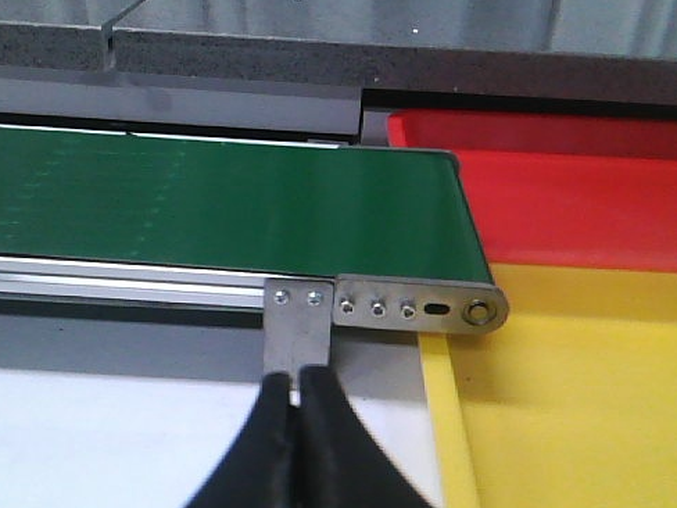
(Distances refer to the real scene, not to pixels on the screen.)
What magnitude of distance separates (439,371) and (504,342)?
0.261 feet

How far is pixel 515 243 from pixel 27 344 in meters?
0.325

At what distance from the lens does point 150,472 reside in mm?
304

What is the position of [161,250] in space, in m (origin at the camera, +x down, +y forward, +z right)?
(-0.002, 0.331, -0.087)

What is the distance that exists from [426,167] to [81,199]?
0.209 metres

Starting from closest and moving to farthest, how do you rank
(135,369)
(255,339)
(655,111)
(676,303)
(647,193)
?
(135,369)
(255,339)
(676,303)
(647,193)
(655,111)

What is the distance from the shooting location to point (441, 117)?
618 mm

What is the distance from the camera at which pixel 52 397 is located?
0.338m

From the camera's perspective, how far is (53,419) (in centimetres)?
32.6

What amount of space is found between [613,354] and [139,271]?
0.262m

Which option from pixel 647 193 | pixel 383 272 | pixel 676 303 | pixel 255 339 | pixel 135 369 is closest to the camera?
pixel 383 272

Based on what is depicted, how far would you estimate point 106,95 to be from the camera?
2.027 feet

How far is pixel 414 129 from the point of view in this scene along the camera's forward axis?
0.623 metres

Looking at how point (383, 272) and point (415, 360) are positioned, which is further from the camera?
point (415, 360)

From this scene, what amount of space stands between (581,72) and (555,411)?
1.133ft

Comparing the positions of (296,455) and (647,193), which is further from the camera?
(647,193)

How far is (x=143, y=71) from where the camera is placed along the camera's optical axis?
0.593 m

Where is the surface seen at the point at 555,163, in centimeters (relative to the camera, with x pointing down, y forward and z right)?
(-8.0, 61.4, 19.0)

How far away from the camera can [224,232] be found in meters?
0.350

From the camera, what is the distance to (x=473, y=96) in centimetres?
62.8

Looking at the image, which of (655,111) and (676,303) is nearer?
(676,303)

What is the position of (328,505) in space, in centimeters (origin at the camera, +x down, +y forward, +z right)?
(2.7, 7.6, -0.1)

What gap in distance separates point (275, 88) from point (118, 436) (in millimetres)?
383
